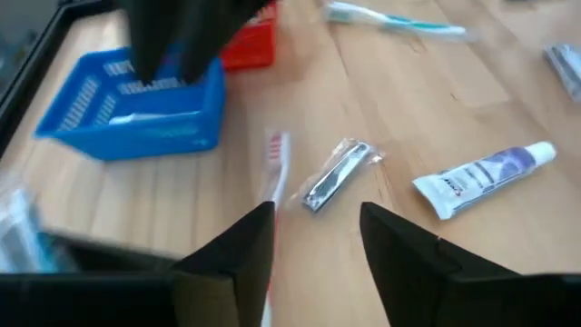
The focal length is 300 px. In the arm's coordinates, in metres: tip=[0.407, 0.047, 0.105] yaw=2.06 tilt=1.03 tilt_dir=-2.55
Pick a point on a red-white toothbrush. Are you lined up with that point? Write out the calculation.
Red-white toothbrush: at (274, 163)
Going straight down, the gripper lands at: (338, 295)
Error right in the image ≈ -0.044 m
Error up in the image ≈ 0.111 m
Image right, in the arm's axes = (cos(yaw), sin(yaw)) = (cos(2.06), sin(2.06)) = (-0.470, 0.883)
Image up, in the arm's axes = (-sin(yaw), cos(yaw)) = (-0.883, -0.470)
Move = error right × image right + error up × image up = -0.044 × (-0.470, 0.883) + 0.111 × (-0.883, -0.470) = (-0.077, -0.091) m
Target = tip + move = (0.407, 0.047) + (-0.077, -0.091) = (0.330, -0.044) m
Length of the move = √((-0.077)² + (-0.091)²) = 0.119 m
Lined up (within 0.02 m)? 0.119 ≥ 0.02, so no
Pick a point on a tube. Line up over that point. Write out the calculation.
Tube: at (481, 177)
Going straight down, the gripper lands at: (338, 295)
Error right in the image ≈ 0.109 m
Error up in the image ≈ 0.069 m
Image right, in the arm's axes = (cos(yaw), sin(yaw)) = (cos(2.06), sin(2.06)) = (-0.470, 0.883)
Image up, in the arm's axes = (-sin(yaw), cos(yaw)) = (-0.883, -0.470)
Move = error right × image right + error up × image up = 0.109 × (-0.470, 0.883) + 0.069 × (-0.883, -0.470) = (-0.112, 0.064) m
Target = tip + move = (0.407, 0.047) + (-0.112, 0.064) = (0.295, 0.111) m
Length of the move = √((-0.112)² + 0.064²) = 0.129 m
Lined up before the move (within 0.02 m)? 0.129 ≥ 0.02, so no
